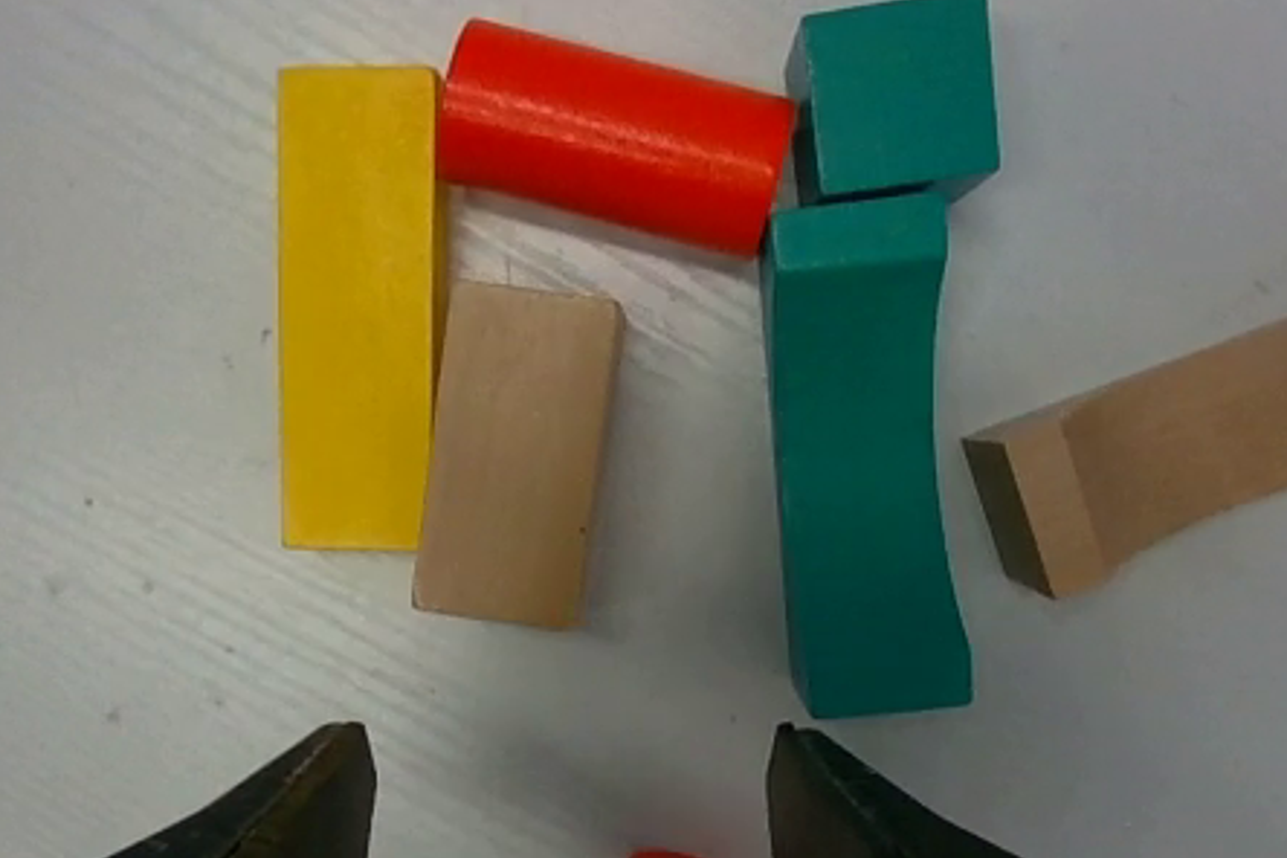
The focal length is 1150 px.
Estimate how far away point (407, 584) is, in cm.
19.7
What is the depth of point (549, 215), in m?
0.19
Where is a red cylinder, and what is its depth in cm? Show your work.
Position in the image: (621, 140)
Endpoints: (445, 95), (779, 180)
Size in the image = √((779 − 445)² + (180 − 95)²) = 345 px
Actual size ≈ 4.9 cm
Depth = focal length × actual size ÷ size in the image = 1150 × 4.9 ÷ 345 = 16.3 cm
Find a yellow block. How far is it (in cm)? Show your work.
Position in the image: (357, 178)
Endpoints: (362, 68), (362, 549)
Size in the image = 549 − 68 = 481 px
Actual size ≈ 7.4 cm
Depth = focal length × actual size ÷ size in the image = 1150 × 7.4 ÷ 481 = 17.7 cm
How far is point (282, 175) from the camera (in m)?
0.18
